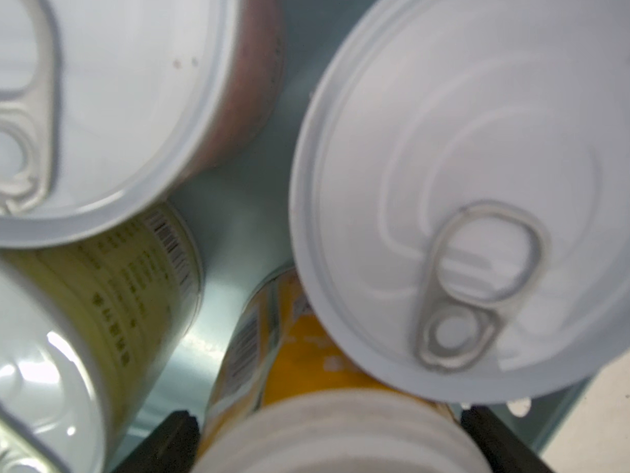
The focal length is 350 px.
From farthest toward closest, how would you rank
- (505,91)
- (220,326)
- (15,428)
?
(220,326), (15,428), (505,91)

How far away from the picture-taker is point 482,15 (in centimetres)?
4.6

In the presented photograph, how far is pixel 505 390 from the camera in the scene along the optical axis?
70mm

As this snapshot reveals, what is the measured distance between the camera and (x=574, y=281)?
0.204ft

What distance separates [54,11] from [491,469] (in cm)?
11.2

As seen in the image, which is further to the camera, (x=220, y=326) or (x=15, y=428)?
(x=220, y=326)

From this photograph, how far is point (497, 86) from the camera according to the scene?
0.050m

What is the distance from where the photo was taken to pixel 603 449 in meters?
0.160

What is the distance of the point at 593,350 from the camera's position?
67mm

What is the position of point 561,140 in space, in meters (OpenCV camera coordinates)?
(0.039, -0.014, 0.053)

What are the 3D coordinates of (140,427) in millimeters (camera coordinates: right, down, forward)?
(-72, 73, 147)

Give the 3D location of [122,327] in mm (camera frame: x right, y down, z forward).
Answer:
(-41, 18, 77)

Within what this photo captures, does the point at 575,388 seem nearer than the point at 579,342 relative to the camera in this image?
No

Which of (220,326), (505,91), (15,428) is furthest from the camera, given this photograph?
(220,326)

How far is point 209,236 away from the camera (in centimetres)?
12.3

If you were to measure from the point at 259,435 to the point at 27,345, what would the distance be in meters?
0.044

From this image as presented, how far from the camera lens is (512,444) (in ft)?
0.248

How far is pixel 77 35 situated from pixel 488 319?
7.9cm

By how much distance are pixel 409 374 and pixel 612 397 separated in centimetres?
14.6

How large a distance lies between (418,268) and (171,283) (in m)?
0.073

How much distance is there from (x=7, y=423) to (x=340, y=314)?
0.068 m

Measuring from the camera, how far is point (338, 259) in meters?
0.060

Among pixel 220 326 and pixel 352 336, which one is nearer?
pixel 352 336
